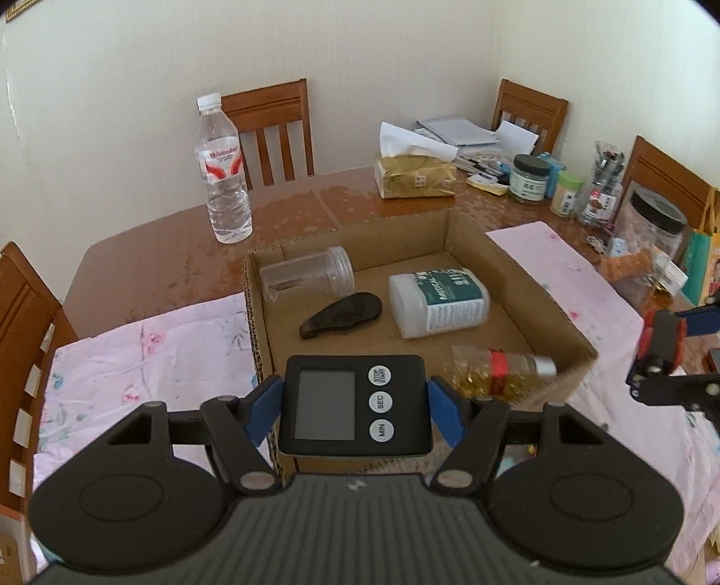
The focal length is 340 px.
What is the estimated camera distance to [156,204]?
41.74 inches

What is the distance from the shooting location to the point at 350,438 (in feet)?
0.422

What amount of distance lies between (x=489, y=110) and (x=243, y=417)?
5.551 feet

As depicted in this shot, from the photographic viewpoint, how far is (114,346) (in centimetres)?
32.2

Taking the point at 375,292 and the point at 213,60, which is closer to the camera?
the point at 375,292

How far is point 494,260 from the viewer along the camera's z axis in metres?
0.325

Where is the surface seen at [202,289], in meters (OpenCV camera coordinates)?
(-0.196, -0.017, 0.397)

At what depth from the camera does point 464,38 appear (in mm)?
1034

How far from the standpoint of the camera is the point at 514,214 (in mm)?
507

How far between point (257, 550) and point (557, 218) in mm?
623

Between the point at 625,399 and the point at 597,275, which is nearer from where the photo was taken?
the point at 625,399

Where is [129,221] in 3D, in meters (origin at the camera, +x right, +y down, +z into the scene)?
(-0.873, -0.313, 1.046)

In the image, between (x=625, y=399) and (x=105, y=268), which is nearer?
(x=625, y=399)

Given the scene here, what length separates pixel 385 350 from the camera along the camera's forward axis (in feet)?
0.988

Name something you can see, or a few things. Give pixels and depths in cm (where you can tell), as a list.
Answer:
- small vial (500,371): 23.1 cm
- black digital timer (354,406): 13.7 cm
- open cardboard box (518,270): 29.3 cm
- clear jar (307,273)
- white bottle (439,303): 28.0 cm

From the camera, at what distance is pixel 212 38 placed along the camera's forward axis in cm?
76.2

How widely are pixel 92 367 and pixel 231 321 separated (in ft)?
0.626

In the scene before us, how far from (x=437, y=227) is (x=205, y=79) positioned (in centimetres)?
100.3
